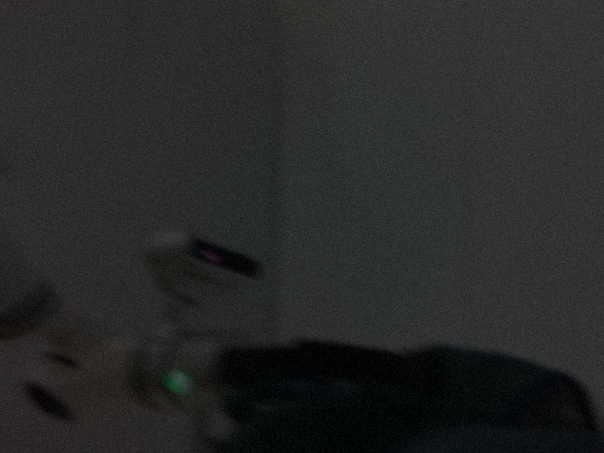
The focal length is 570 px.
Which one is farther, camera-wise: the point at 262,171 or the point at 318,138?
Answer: The point at 262,171
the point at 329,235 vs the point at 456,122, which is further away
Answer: The point at 329,235
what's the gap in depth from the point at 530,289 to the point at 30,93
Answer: 0.72 m
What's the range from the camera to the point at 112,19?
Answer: 1.43 m
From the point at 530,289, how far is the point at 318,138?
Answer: 0.68 m
